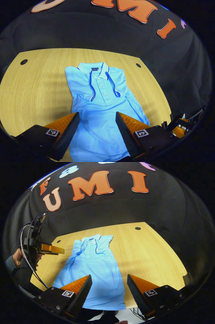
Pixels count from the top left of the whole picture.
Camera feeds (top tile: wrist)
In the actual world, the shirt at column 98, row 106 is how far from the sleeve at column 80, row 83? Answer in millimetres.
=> ~130 millimetres.
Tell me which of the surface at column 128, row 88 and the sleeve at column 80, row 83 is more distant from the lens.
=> The surface at column 128, row 88.
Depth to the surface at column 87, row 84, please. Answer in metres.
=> ~0.317 metres.
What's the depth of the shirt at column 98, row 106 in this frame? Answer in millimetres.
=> ~277 millimetres.
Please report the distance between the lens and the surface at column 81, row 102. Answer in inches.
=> ~10.0 inches.
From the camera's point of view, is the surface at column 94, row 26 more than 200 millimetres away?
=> Yep.
